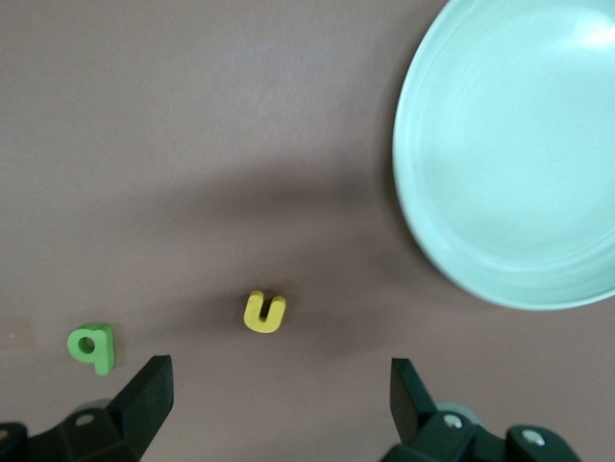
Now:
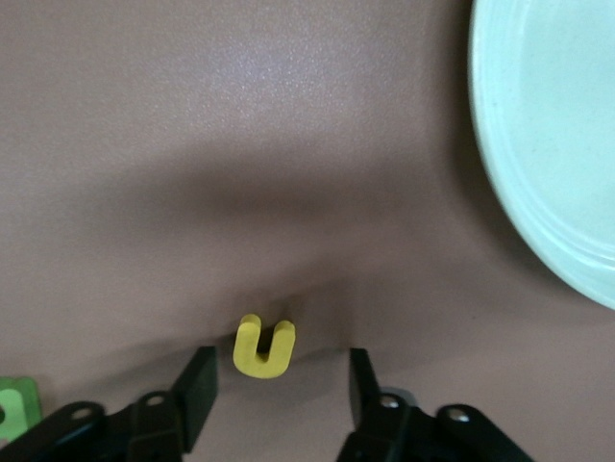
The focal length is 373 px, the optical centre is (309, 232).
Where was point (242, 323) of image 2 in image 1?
[251, 296]
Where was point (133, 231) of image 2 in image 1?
[184, 232]
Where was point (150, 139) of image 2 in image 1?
[200, 175]
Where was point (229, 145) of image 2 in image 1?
[249, 181]
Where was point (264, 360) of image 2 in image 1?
[264, 320]
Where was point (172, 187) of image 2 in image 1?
[212, 205]
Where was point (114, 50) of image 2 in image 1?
[182, 120]
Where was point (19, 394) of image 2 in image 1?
[104, 333]
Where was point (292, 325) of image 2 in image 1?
[284, 299]
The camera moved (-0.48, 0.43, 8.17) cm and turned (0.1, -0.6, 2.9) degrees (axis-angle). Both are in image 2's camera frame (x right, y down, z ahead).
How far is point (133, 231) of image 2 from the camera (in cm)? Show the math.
Match in image 1: (184, 232)
Lens distortion: small
Without the rotation = (184, 232) rotated by (-0.1, 0.6, -2.9) degrees = (189, 239)
Disparity in x = 189 − 133 = 56 px
Pixels from centre = 189 − 309 = -120 px
Depth = (focal length × move right − pixels from centre × move ahead) ÷ disparity = (373 × (-0.48) − (-120) × 8.17) ÷ 56 = (-179.04 − (-980.4)) ÷ 56 = 801.36 ÷ 56 = 14.3 cm
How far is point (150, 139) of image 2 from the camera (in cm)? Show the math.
Match in image 1: (200, 175)
Lens distortion: small
Without the rotation = (200, 175) rotated by (-0.1, 0.6, -2.9) degrees = (202, 181)
Disparity in x = 202 − 150 = 52 px
Pixels from centre = 202 − 309 = -107 px
Depth = (focal length × move right − pixels from centre × move ahead) ÷ disparity = (373 × (-0.48) − (-107) × 8.17) ÷ 52 = (-179.04 − (-874.19)) ÷ 52 = 695.15 ÷ 52 = 13.4 cm
